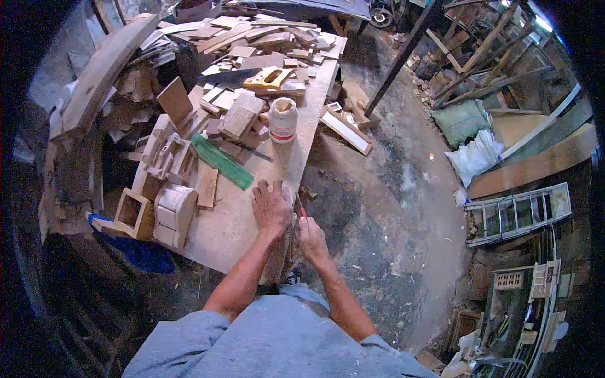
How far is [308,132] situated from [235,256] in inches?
16.47

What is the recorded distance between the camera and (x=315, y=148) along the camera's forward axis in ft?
5.080

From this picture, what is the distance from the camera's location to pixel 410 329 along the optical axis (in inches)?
48.43

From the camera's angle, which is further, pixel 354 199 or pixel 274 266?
pixel 354 199

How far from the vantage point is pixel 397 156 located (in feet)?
5.531

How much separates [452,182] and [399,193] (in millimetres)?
772

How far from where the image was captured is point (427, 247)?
1444mm

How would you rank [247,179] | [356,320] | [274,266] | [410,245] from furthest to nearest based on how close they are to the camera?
[410,245]
[247,179]
[274,266]
[356,320]

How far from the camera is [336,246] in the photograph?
139.7 cm

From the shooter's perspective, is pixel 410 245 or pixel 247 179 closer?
pixel 247 179

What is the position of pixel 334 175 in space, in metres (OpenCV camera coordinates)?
(0.219, -0.164, 1.560)

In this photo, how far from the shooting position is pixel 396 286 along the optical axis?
1.339 metres

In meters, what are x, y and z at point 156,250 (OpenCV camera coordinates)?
(-0.410, 0.151, 0.394)

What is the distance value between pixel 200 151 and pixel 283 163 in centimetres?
25.4

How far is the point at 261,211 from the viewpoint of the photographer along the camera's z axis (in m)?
0.459

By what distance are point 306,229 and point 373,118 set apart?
1597mm

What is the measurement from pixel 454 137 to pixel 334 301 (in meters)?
2.178

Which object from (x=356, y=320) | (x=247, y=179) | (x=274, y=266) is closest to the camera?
(x=356, y=320)

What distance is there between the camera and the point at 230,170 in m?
0.510

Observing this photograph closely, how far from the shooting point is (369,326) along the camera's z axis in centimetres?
32.5

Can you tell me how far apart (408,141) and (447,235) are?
1.035 m

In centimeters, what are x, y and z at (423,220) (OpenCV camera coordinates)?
(106.0, 23.2, 153.0)
